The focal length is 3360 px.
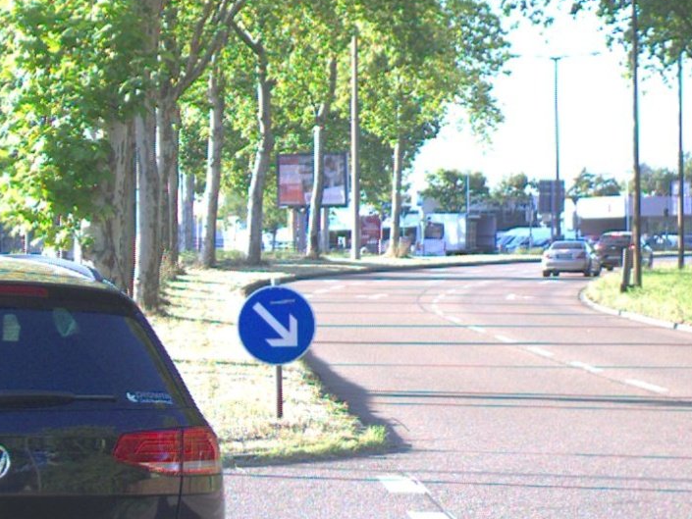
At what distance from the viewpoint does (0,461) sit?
950cm

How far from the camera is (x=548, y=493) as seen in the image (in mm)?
20892

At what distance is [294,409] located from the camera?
2706 centimetres

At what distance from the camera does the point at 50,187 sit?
35400 mm

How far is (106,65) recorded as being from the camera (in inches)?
1418

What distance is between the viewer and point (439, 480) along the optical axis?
856 inches

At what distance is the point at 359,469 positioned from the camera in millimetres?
22756

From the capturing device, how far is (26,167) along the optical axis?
117ft

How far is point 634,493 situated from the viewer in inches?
817
